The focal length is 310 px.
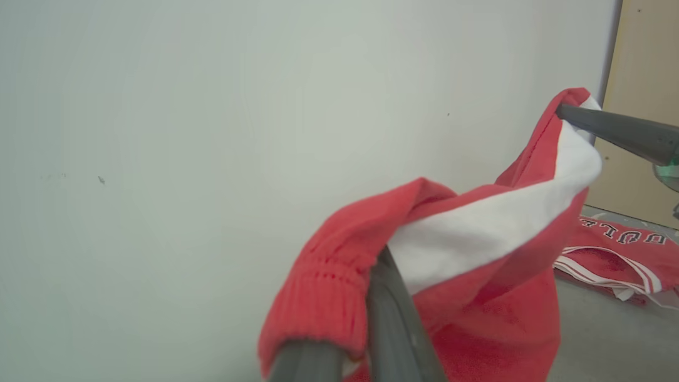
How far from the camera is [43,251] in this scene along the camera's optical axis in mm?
315

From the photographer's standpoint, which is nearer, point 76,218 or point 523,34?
point 76,218

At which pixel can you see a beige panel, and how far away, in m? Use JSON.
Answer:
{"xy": [667, 99], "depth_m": 0.895}

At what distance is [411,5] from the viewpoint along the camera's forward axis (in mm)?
550

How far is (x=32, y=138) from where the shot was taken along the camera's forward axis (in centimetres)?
29.8

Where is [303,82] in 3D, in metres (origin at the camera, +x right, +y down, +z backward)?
(-0.053, -0.161, -0.464)

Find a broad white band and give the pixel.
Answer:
(492, 223)

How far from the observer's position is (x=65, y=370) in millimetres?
341

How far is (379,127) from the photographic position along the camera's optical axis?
0.569 m

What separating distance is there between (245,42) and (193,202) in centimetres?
21.9

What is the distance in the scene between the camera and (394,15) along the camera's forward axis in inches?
20.98

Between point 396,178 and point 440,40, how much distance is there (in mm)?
286

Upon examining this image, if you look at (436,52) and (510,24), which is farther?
(510,24)

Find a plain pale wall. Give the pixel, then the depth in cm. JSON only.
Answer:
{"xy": [191, 130], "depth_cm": 38.5}

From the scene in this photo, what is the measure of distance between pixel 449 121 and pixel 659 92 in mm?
798

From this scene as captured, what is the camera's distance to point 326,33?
1.540 feet

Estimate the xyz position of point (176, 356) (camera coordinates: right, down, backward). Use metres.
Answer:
(-0.236, 0.239, -0.419)

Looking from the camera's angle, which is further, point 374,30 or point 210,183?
point 374,30

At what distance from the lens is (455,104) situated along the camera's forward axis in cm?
68.4

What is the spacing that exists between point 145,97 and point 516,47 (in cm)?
83.1
